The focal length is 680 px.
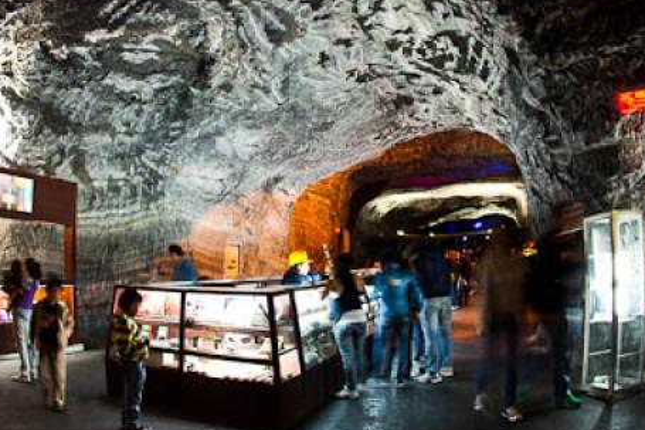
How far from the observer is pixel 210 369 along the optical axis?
23.1 ft

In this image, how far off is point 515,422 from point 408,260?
8.02 ft

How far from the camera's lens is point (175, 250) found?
10.1 m

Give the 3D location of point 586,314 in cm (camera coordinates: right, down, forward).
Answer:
(270, 100, 718)

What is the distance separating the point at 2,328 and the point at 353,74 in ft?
24.4

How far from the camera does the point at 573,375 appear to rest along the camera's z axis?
27.7 ft

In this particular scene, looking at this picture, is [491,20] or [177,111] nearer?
[491,20]

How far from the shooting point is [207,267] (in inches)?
626

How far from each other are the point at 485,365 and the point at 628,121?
3865mm

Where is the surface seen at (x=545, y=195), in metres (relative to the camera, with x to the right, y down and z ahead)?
(3.33, -0.31, 10.30)

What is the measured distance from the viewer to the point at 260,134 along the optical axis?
14.8 meters

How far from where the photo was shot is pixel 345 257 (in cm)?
806

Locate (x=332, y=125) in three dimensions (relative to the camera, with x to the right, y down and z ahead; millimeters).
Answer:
(212, -1978, 14821)

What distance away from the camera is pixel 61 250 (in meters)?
13.7

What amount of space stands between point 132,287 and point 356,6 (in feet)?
19.6

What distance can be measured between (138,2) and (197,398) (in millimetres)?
6821

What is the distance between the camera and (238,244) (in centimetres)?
1655

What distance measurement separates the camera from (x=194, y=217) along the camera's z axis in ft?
51.5

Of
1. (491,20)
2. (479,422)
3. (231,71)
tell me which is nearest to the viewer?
(479,422)

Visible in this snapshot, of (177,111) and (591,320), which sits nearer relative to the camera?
(591,320)

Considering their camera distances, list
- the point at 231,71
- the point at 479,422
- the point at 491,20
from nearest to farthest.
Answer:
the point at 479,422
the point at 491,20
the point at 231,71

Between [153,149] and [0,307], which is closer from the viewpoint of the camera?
[0,307]

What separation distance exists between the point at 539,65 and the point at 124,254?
9.33 metres
